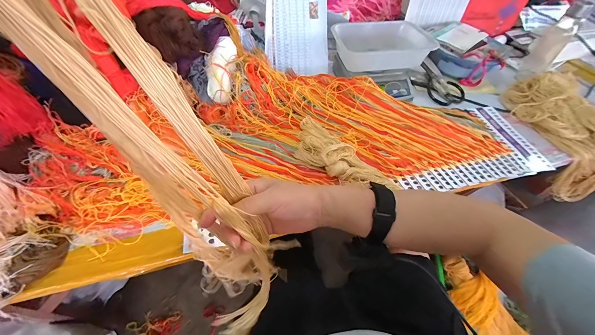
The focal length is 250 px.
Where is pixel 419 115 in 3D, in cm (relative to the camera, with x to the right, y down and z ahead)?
(32.4, -13.7, 66.4)

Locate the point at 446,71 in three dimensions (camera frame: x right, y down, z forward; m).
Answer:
(0.489, -0.315, 0.823)

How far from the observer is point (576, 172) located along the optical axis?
0.639m

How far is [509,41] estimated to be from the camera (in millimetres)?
940

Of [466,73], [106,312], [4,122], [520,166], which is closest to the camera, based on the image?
[4,122]

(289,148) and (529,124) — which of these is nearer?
(289,148)

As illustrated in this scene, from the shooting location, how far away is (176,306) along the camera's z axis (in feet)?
3.156

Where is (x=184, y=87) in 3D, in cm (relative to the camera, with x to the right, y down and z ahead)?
(-26.6, -19.0, 59.2)

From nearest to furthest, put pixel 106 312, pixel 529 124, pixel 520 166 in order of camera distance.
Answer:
pixel 520 166, pixel 529 124, pixel 106 312

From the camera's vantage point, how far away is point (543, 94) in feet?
2.297

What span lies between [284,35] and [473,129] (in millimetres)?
583

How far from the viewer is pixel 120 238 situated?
472 millimetres

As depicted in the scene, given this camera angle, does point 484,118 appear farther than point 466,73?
No

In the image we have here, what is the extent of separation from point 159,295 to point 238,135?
768 millimetres

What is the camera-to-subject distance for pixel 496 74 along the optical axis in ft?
2.730

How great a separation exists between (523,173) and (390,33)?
54.9cm

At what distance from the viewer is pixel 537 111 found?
684 mm

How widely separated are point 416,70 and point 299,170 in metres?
0.542

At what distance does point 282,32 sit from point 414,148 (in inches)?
19.63

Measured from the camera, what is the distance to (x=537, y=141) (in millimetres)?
639

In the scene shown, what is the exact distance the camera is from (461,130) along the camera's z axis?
642 mm

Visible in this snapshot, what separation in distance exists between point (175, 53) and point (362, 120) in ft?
1.545
